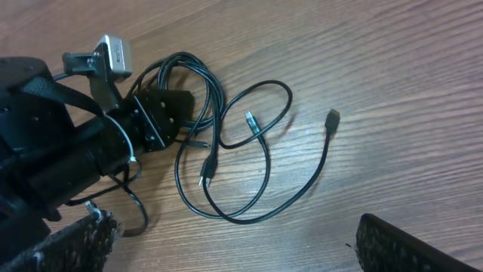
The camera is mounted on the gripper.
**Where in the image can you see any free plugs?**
(333, 115)

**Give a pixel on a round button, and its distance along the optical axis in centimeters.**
This image doesn't seem to have a round button in it.

